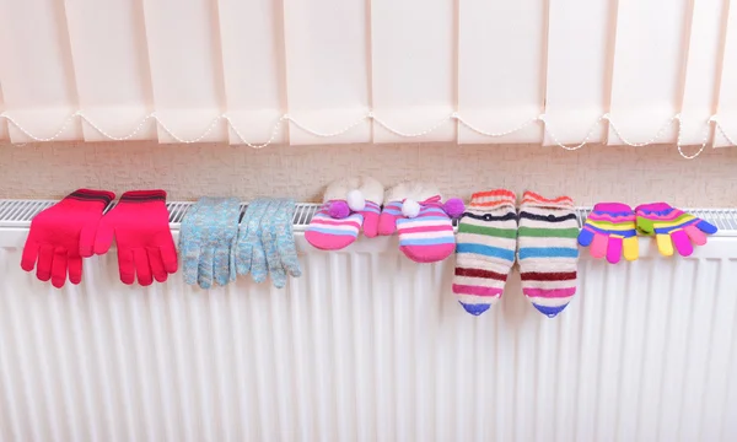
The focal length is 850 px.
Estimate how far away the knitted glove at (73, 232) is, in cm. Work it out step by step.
Edge pixels: (93, 189), (55, 287)
Actual size ≈ 16.4 cm
Size in the image = √((93 - 55)² + (287 - 189)²) = 105 px
Distance = focal length × actual size / size in the image = 850 × 16.4 / 105 = 132.8 cm
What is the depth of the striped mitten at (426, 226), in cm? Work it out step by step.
Edge pixels: (432, 197), (432, 262)
Actual size ≈ 9.7 cm
Size in the image = 262 - 197 = 65 px
Distance = focal length × actual size / size in the image = 850 × 9.7 / 65 = 126.8 cm
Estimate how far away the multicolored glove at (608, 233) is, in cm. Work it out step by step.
Edge pixels: (610, 202), (610, 263)
Actual size ≈ 9.1 cm
Size in the image = 263 - 202 = 61 px
Distance = focal length × actual size / size in the image = 850 × 9.1 / 61 = 126.8 cm
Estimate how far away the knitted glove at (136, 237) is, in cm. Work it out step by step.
Edge pixels: (141, 190), (142, 285)
Actual size ≈ 14.9 cm
Size in the image = √((142 - 141)² + (285 - 190)²) = 95 px
Distance = focal length × actual size / size in the image = 850 × 14.9 / 95 = 133.3 cm
